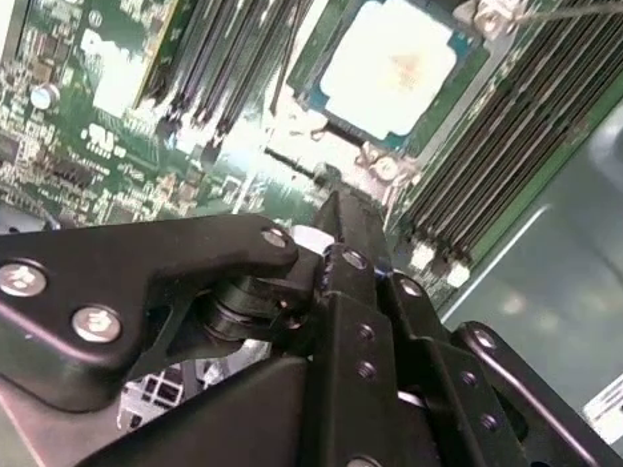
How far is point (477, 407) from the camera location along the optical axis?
3.51 inches

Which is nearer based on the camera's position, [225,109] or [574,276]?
[574,276]

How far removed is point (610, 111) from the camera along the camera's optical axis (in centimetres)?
22.6

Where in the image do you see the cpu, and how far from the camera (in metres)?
(398, 64), 0.211 metres

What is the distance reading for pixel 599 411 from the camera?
6.40 inches

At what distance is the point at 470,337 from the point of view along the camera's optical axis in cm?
12.2

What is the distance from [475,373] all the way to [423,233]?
0.498 feet

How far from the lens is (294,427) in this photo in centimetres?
7.6

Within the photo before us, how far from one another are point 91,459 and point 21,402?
0.053 feet

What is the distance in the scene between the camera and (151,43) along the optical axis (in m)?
0.219

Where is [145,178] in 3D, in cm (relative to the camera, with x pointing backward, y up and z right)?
(-24.9, 2.5, -7.8)

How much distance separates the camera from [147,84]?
19.8cm

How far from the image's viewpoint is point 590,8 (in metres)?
0.205

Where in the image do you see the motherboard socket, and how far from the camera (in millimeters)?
(489, 12), 204 millimeters

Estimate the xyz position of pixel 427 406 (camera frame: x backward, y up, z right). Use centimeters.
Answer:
(-9.5, -3.2, 2.1)

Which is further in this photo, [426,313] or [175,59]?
[175,59]

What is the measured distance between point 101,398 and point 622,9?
0.746 feet

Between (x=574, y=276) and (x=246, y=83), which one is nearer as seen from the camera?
(x=574, y=276)

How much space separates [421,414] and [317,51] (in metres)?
0.161
